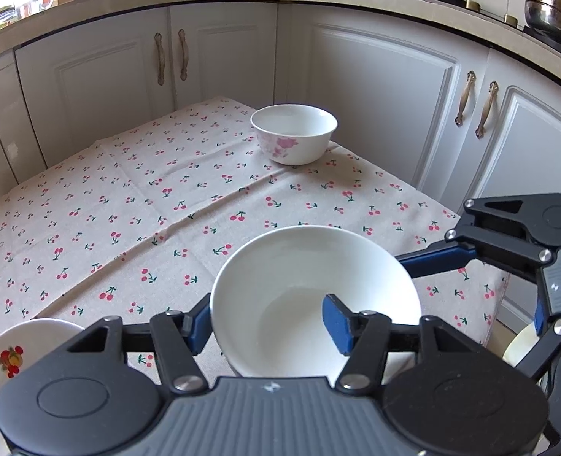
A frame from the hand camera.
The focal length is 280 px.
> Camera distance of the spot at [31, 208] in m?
Close to 0.284 metres.
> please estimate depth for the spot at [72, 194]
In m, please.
That's 0.308 metres.
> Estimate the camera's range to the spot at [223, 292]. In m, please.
That's 0.140 metres.
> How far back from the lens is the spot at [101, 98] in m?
That's 0.519 metres.
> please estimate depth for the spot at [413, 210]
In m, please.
0.309 metres, roughly.
